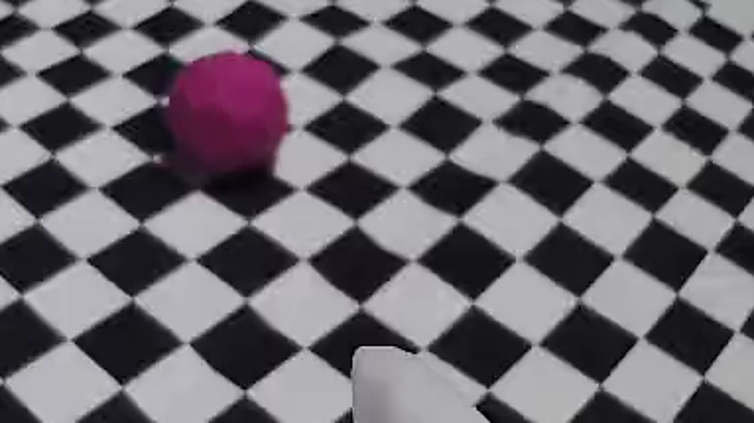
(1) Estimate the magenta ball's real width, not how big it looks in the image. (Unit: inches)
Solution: 1.3
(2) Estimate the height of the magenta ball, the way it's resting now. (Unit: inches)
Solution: 1.2
